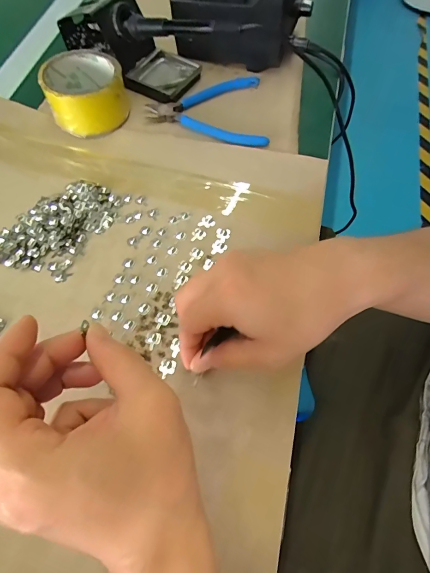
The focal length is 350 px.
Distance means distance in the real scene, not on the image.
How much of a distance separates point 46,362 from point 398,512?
14.19 inches

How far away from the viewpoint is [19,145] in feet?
1.321

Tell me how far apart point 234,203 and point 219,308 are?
0.167m

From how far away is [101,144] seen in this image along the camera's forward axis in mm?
402

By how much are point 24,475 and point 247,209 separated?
293 millimetres

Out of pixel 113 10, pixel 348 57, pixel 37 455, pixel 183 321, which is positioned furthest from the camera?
pixel 348 57

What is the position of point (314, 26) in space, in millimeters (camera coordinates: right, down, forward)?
(206, -537, 736)

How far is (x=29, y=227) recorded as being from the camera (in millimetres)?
346

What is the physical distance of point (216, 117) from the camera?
439mm

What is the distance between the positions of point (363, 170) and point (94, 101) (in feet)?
4.409

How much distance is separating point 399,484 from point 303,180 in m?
0.330

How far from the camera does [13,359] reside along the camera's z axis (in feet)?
0.553

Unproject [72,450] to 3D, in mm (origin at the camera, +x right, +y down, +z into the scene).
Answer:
(-59, 68, 143)

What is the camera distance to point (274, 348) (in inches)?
8.97

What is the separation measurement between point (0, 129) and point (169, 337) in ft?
1.041

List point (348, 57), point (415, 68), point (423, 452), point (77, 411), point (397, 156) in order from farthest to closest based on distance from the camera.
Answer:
point (415, 68) > point (348, 57) > point (397, 156) > point (423, 452) > point (77, 411)

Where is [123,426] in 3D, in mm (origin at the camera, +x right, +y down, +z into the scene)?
(-41, 63, 155)

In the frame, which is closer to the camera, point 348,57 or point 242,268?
point 242,268

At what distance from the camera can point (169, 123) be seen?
0.416 m

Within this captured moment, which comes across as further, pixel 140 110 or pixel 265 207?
pixel 140 110

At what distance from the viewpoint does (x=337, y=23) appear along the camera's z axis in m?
0.717

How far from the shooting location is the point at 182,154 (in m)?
0.396

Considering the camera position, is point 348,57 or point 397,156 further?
point 348,57
